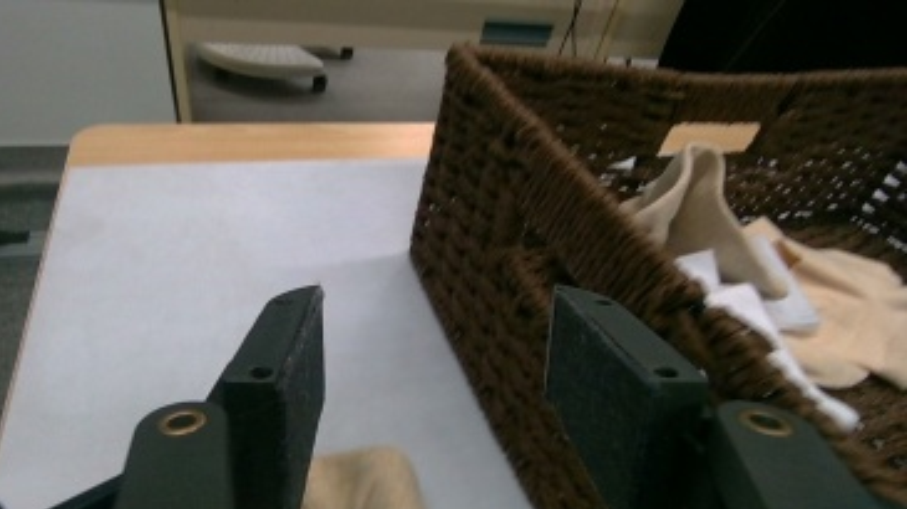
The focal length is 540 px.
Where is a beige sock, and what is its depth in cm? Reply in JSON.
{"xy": [682, 212], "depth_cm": 30.6}
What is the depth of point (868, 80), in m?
0.34
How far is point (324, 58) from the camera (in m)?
2.14
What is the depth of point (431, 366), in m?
0.27
